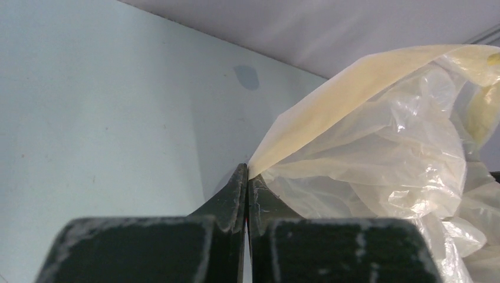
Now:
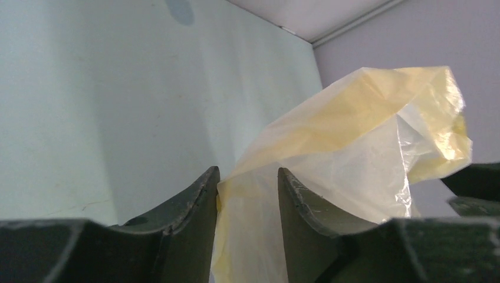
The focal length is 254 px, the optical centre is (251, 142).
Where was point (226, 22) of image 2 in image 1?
[288, 83]
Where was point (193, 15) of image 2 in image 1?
[259, 80]
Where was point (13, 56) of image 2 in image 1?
[118, 128]
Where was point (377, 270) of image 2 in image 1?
on the gripper
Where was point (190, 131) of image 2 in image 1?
hidden
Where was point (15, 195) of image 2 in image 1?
hidden
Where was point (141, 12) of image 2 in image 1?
[216, 82]
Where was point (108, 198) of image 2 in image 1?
hidden
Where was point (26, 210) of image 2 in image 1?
hidden
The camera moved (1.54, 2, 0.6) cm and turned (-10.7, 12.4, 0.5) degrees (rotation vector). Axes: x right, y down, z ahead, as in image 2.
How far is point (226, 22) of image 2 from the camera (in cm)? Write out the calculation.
Same point in image 1: (288, 83)
Lens distortion: small
Without the rotation = (288, 83) rotated by (10.7, -12.4, -0.5) degrees = (232, 31)
Disparity in y = 31 - 22 = 9 px, too small to triangulate
Depth ≈ 56.1 cm
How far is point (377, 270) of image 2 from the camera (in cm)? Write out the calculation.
Same point in image 1: it moves with the camera, so can't triangulate
Depth ≈ 3.7 cm
